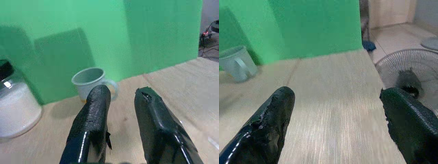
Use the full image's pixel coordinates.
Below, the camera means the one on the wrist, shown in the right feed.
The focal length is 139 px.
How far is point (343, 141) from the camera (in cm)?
20.0
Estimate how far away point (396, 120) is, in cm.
8.1
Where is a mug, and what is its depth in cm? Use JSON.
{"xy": [236, 62], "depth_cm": 39.1}
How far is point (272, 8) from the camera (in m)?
0.379
